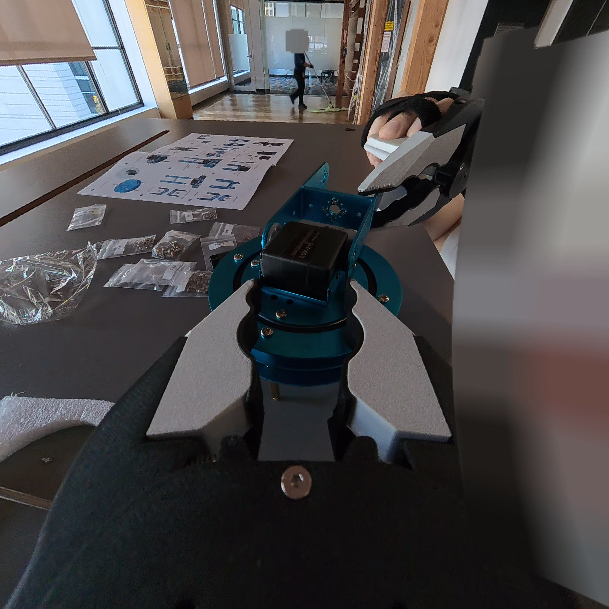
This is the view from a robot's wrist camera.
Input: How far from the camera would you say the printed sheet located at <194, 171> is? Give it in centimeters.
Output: 47.6 centimeters
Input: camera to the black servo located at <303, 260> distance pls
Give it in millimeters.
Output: 133 millimeters
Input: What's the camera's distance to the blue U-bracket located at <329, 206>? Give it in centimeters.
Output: 18.5 centimeters
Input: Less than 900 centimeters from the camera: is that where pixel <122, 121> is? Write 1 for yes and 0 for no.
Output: 1
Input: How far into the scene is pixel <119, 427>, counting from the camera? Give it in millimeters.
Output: 64 millimeters
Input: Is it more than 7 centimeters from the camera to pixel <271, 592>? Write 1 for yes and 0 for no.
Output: 0
